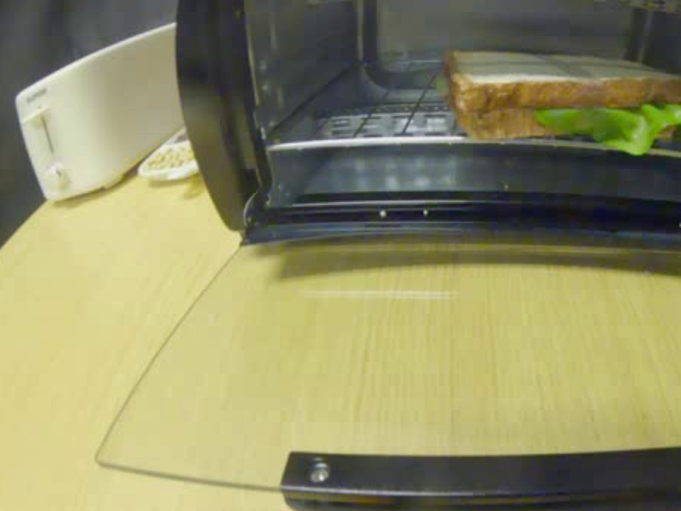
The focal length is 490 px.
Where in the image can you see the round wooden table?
(20,443)

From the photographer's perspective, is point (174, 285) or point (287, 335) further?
point (174, 285)

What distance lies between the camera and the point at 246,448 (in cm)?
18.6

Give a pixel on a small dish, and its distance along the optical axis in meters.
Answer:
(171, 157), 0.444 meters

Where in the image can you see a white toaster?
(94,112)

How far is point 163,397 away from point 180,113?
0.42 m

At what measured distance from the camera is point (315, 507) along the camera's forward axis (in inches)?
5.20

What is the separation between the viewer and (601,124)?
0.20 m

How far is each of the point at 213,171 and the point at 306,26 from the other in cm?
11.4

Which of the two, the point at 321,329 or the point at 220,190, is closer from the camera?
the point at 321,329

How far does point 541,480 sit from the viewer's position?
0.363 feet

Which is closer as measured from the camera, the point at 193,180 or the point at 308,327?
the point at 308,327

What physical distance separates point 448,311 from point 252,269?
0.394ft

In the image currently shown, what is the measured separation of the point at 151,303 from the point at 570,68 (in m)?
0.27

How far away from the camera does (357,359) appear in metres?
0.21

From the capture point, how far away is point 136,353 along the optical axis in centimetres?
25.1

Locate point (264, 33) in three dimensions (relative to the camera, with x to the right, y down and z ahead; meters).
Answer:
(-0.056, -0.138, 0.247)

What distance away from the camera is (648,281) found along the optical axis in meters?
0.23

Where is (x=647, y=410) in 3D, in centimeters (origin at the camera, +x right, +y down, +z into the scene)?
(12.2, 7.1, 16.2)

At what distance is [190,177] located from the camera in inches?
16.64
